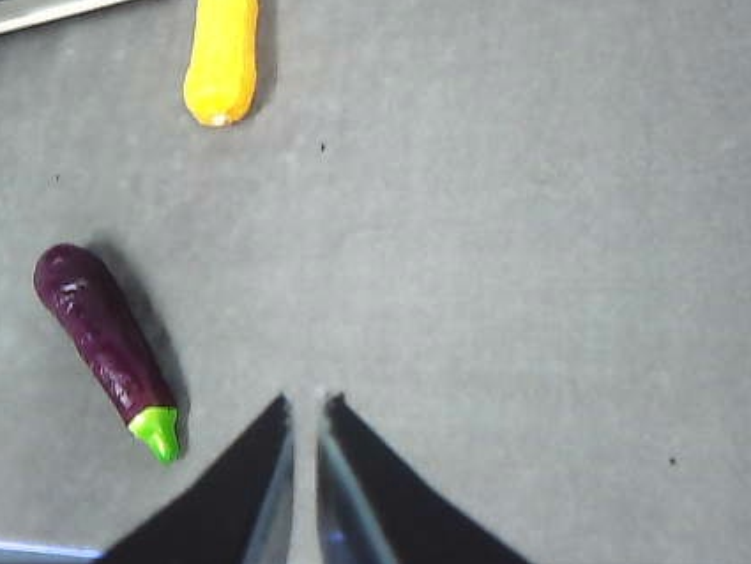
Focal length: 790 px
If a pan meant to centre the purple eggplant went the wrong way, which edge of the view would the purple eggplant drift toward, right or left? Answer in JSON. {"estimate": "left"}
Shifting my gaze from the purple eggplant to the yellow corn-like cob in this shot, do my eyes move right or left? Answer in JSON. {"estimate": "right"}
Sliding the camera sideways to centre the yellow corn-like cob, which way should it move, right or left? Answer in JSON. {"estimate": "left"}
